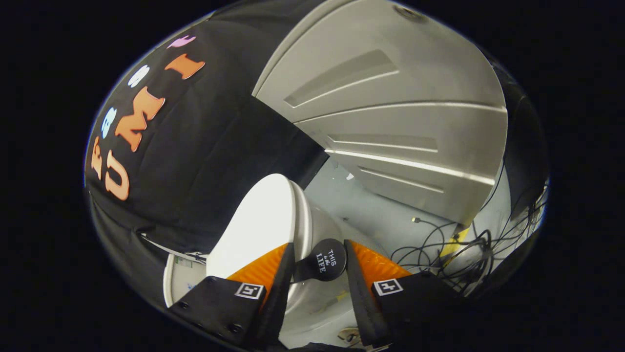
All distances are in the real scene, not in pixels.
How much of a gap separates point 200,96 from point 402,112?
2.893 ft

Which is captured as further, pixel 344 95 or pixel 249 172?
pixel 249 172

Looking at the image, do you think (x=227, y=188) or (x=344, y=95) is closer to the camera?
(x=344, y=95)

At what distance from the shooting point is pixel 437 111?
0.11 metres

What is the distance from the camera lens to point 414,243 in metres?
0.49

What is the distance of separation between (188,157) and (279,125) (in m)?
0.59

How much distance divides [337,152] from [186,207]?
3.302ft

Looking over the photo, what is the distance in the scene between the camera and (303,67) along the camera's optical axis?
0.16 metres

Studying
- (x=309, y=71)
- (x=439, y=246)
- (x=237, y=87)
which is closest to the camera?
(x=309, y=71)

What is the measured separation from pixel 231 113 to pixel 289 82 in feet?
2.17

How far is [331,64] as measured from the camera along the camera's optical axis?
0.13 m

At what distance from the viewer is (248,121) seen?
2.488 feet

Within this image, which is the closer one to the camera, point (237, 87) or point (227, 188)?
point (237, 87)

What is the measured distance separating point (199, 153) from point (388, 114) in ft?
2.94

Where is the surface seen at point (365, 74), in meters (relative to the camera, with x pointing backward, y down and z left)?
(-0.128, -0.129, -0.053)

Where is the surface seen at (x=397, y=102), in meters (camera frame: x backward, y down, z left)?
(-0.146, -0.101, -0.094)

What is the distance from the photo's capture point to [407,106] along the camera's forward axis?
0.14 meters

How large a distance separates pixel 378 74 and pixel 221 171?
93.7 centimetres

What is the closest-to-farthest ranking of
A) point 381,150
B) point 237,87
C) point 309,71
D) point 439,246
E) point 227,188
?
point 309,71, point 381,150, point 439,246, point 237,87, point 227,188

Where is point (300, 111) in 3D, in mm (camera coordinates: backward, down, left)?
(-301, -159, 35)

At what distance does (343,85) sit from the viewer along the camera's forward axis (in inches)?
6.61

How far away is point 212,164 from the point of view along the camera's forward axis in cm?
75.1

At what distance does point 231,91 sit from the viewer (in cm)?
60.9
